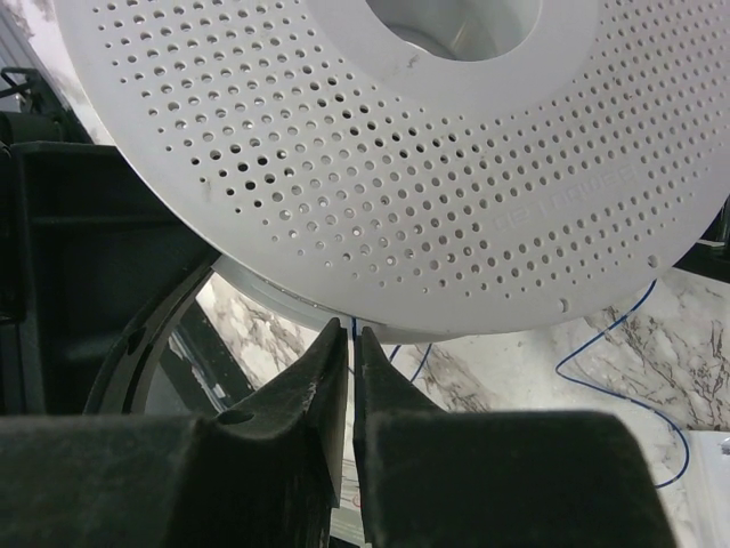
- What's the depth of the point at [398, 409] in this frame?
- 8.0 centimeters.
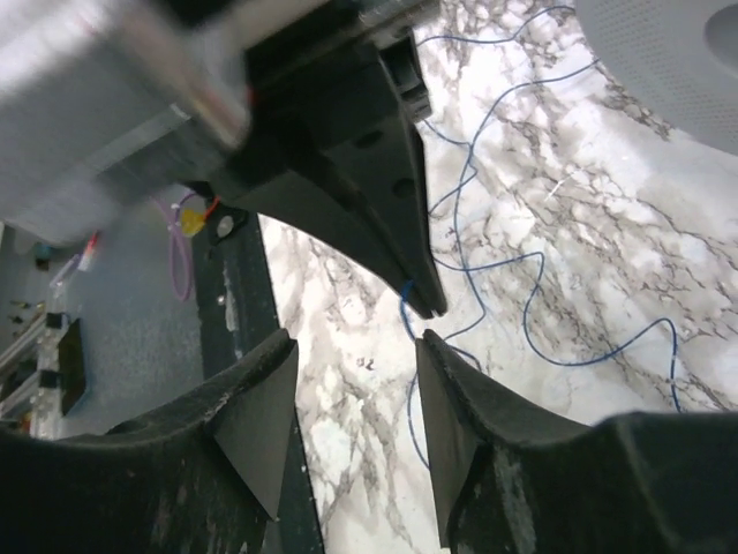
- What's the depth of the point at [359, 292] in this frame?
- 43.5 centimeters.
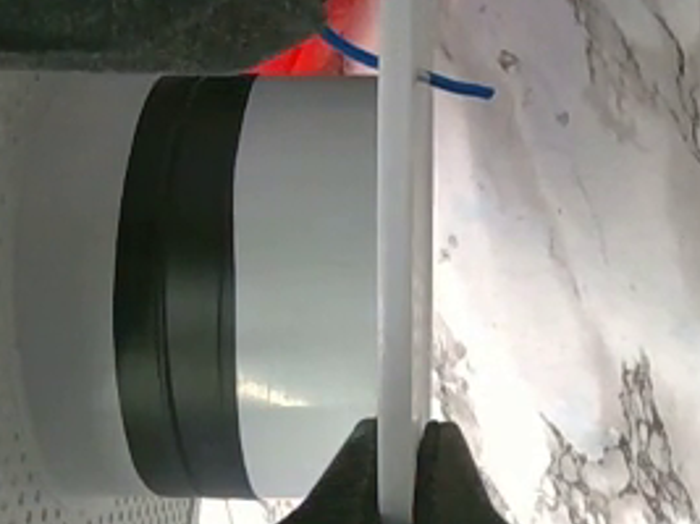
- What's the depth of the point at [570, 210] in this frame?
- 32.5 centimeters.
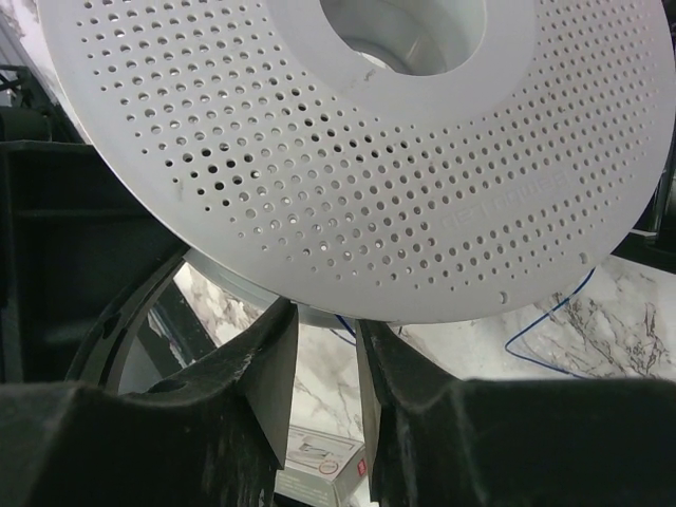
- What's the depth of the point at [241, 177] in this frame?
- 10.2 centimeters.
